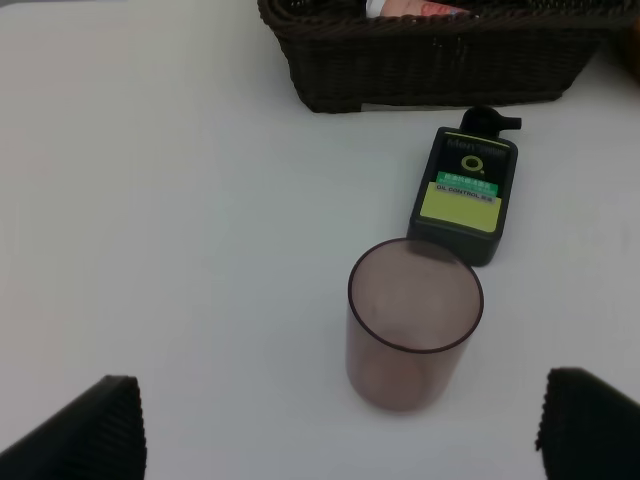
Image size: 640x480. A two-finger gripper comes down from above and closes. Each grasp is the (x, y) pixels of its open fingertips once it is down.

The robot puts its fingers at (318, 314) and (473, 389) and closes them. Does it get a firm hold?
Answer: Yes

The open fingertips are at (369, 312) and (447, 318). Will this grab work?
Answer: No

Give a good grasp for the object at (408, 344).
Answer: [[328, 295], [491, 342]]

